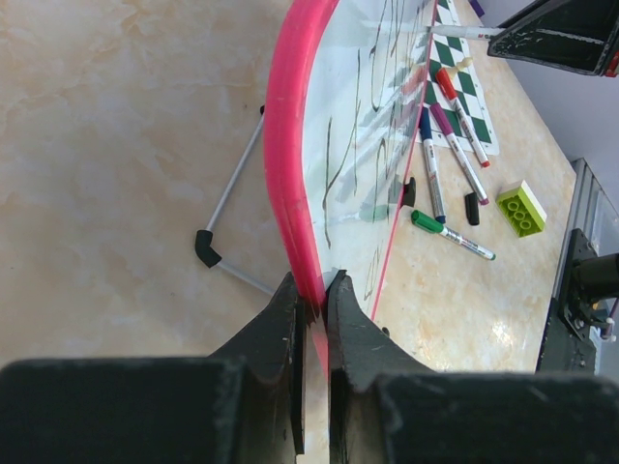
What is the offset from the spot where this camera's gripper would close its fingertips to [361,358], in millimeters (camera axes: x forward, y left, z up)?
(-69, -8, -5)

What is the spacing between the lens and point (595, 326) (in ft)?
1.996

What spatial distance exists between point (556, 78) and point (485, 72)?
204 mm

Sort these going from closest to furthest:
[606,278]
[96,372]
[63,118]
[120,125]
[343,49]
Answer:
[96,372] < [343,49] < [63,118] < [120,125] < [606,278]

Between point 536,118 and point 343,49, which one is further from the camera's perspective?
point 536,118

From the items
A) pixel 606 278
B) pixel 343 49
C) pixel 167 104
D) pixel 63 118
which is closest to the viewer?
pixel 343 49

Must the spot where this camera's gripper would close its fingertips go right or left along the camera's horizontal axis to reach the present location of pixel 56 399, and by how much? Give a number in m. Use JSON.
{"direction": "left", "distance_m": 0.022}

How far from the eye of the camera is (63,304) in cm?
22.6

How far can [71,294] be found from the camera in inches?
9.05

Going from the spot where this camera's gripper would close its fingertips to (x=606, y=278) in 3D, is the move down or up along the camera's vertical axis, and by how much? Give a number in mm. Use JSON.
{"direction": "down", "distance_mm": 47}

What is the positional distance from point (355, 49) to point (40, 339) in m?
0.211

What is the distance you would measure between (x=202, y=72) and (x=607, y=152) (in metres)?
0.806

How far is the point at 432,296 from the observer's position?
1.372 ft

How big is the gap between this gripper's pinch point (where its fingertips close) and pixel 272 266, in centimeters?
16.4

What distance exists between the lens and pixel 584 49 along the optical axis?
307 millimetres

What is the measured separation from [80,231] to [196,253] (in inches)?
2.76

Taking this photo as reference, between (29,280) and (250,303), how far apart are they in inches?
5.18

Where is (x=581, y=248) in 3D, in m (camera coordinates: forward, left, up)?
(0.661, -0.438, -0.027)

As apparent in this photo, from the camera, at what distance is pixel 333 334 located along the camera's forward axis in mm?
101

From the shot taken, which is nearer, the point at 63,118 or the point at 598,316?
the point at 63,118

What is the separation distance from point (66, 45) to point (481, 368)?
0.458 meters

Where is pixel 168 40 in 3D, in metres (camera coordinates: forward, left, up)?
(0.317, 0.107, 0.146)

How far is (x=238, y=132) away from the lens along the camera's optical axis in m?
0.329

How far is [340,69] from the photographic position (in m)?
0.104

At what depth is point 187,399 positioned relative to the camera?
0.111 feet

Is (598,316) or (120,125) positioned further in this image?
(598,316)

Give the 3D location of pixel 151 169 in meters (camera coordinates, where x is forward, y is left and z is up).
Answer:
(0.278, 0.105, 0.041)
